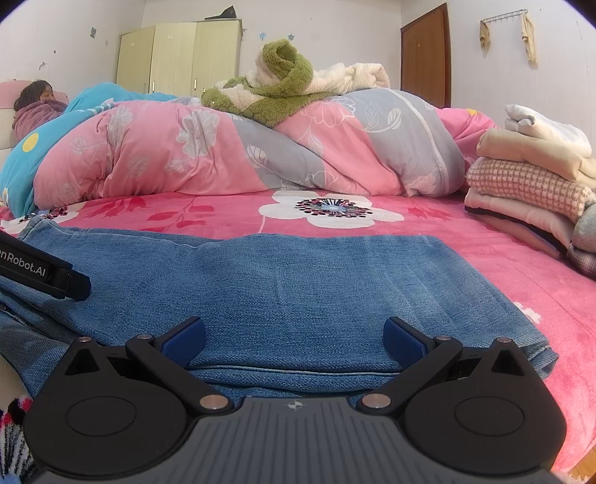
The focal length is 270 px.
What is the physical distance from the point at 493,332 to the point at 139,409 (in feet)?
0.539

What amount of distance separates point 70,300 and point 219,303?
0.111m

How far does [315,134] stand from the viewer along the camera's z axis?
1.713ft

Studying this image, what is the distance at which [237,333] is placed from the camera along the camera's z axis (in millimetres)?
143

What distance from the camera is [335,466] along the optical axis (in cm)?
3.9

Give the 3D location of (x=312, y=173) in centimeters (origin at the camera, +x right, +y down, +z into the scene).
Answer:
(3.4, -16.2, 53.8)

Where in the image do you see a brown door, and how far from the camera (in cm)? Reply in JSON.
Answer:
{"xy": [425, 51], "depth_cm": 180.6}

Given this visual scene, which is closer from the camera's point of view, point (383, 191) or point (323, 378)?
point (323, 378)

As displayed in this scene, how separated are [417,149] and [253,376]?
0.596 m

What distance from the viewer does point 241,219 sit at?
15.90 inches

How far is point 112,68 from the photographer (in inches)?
60.55

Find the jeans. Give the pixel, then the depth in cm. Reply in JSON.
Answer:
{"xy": [298, 279], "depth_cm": 19.1}

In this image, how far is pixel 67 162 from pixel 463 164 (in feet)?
3.043

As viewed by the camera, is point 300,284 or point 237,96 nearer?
point 300,284

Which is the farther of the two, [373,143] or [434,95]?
[434,95]

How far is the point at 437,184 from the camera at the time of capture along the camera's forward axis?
0.602 metres

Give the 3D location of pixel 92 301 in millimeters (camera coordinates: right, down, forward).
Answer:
(-136, 31, 149)

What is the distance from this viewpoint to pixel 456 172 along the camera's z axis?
595 millimetres

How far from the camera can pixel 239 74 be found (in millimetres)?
2050

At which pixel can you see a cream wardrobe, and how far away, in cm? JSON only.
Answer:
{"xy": [178, 56], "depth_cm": 164.6}
